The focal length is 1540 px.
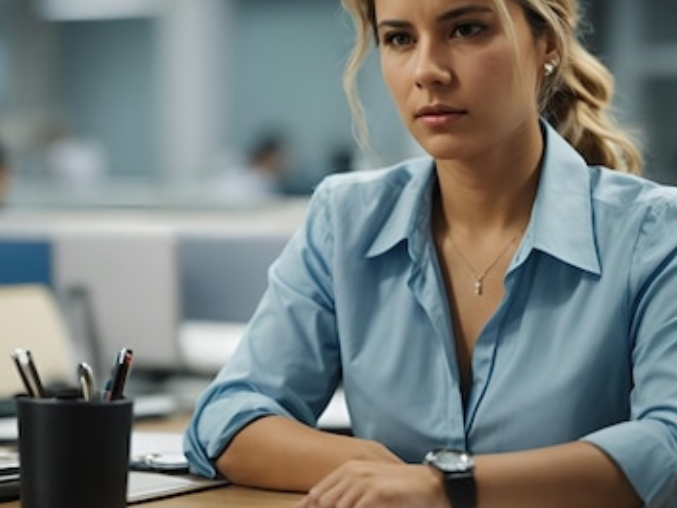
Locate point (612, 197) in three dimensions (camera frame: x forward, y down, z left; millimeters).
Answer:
(1714, -63, -304)

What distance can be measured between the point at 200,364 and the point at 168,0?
33.1 feet

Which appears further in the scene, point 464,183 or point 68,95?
point 68,95

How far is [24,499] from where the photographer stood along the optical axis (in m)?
1.32

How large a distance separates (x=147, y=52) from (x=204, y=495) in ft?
50.4

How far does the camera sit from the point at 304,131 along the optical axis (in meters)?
16.6

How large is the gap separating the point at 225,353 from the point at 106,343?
23 centimetres

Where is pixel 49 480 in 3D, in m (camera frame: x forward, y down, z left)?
(1.30, 0.19, 0.24)

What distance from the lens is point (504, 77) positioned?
1.65m

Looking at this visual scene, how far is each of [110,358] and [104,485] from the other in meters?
1.53

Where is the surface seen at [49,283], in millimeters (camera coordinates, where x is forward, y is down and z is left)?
(2919, 56, 548)

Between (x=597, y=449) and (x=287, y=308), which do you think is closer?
(x=597, y=449)

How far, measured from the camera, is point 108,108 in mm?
16903

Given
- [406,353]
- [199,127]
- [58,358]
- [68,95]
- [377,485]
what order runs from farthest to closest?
[68,95] > [199,127] > [58,358] > [406,353] > [377,485]

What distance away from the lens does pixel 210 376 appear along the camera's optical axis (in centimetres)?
278

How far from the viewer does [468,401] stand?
1679 mm

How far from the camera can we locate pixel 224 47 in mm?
12433

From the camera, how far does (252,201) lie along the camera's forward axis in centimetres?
1166

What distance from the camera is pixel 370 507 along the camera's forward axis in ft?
4.39

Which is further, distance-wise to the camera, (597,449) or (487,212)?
(487,212)

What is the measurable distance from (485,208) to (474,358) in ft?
0.65

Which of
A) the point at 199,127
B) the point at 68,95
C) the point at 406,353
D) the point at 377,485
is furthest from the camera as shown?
the point at 68,95

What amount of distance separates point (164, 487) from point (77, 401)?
35 centimetres
